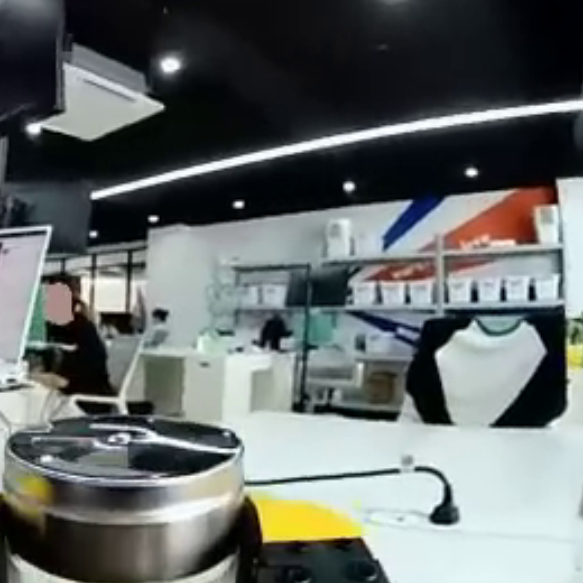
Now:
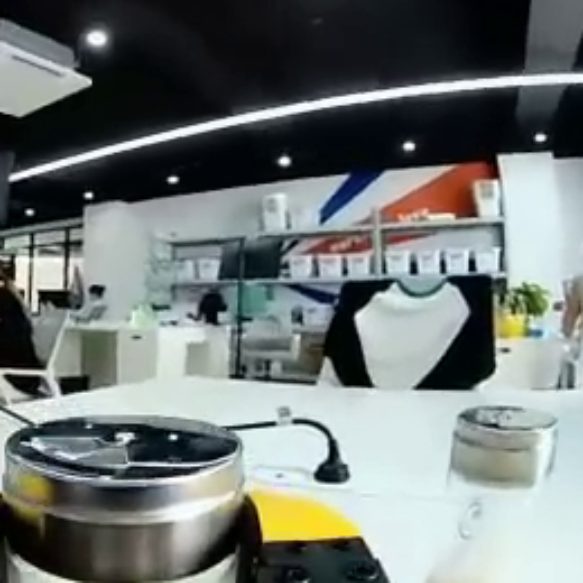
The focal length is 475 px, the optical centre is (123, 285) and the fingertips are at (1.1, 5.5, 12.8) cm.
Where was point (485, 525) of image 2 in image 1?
out of view
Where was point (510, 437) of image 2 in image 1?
out of view
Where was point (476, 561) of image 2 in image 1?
out of view
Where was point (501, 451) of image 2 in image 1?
out of view
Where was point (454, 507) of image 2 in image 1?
[570, 546]
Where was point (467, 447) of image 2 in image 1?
out of view
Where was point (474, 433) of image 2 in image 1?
out of view
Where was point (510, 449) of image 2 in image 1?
out of view
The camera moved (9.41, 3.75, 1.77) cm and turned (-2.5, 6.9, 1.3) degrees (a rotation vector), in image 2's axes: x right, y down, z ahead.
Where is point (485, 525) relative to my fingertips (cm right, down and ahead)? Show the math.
Match in image 1: out of view, so can't triangulate
Depth by eye: about 13.5 cm
Right of the camera: about 15.1 cm
Down from the camera: about 10.1 cm
Offset = (right, down, depth) - fingertips = (15.1, 10.1, 13.5) - (1.1, 5.5, 12.8) = (14.0, 4.6, 0.7) cm
Between the fingers? no
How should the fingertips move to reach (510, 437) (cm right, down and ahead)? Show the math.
Match in image 1: out of view, so can't triangulate
Depth by eye: about 13.4 cm
Right of the camera: about 15.4 cm
Down from the camera: about 6.1 cm
Offset = (right, down, depth) - fingertips = (15.4, 6.1, 13.4) - (1.1, 5.5, 12.8) = (14.3, 0.6, 0.6) cm
Between the fingers? no
